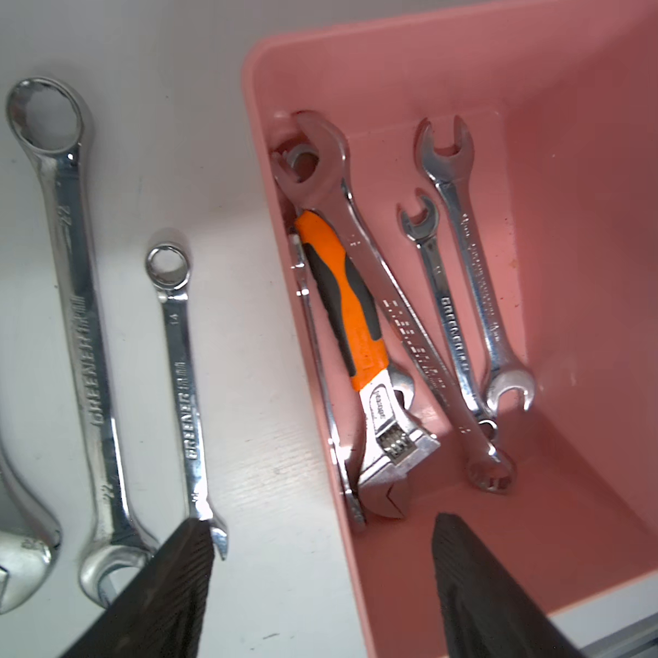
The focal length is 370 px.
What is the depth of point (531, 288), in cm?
22.0
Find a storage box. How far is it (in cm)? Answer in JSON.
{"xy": [552, 74], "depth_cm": 17.0}
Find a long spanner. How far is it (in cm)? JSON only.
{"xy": [447, 170], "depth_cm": 20.8}
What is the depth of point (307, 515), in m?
0.231
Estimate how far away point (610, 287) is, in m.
0.171
